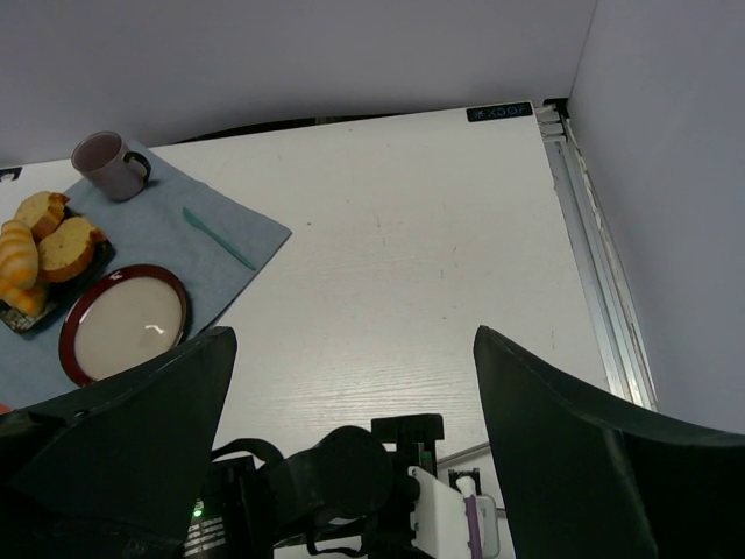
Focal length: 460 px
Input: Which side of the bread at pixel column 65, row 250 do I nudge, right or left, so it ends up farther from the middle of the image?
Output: right
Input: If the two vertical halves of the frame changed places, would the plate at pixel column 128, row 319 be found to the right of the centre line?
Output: yes
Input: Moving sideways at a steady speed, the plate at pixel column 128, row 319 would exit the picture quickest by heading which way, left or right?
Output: left
